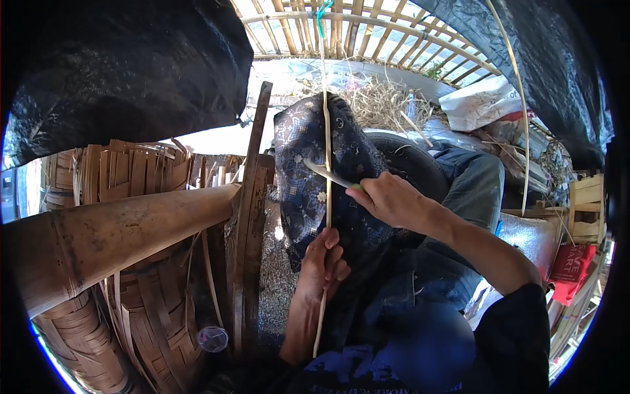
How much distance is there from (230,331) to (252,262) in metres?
0.295

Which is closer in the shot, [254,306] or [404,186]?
[404,186]

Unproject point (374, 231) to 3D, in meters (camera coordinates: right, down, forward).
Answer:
(0.106, 0.071, 0.319)

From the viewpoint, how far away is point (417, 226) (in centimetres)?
25.7

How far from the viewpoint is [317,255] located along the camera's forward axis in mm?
279

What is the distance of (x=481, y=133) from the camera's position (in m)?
0.862

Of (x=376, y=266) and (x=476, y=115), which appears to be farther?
(x=476, y=115)

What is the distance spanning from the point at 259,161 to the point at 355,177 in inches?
9.36

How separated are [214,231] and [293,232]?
0.278m

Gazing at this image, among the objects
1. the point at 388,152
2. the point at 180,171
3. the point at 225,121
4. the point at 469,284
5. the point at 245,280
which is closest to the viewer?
the point at 469,284

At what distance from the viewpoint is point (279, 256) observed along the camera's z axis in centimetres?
47.3

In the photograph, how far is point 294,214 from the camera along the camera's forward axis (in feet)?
1.172

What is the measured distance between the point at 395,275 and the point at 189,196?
364 mm

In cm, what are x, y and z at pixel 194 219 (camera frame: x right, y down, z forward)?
(-18.6, 4.9, 28.2)

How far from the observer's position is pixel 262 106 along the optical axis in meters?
0.421

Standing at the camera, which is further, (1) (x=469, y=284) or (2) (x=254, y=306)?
(2) (x=254, y=306)

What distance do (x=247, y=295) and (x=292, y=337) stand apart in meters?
0.241

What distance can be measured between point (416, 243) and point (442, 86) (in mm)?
1001

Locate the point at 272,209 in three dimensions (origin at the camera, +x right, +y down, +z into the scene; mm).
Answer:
(-91, 47, 467)

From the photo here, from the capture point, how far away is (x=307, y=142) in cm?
36.1

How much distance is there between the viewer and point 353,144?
0.347 meters

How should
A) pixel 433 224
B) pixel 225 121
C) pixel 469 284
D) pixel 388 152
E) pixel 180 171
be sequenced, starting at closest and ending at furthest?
pixel 433 224 → pixel 469 284 → pixel 180 171 → pixel 388 152 → pixel 225 121

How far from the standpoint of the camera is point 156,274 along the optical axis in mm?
288
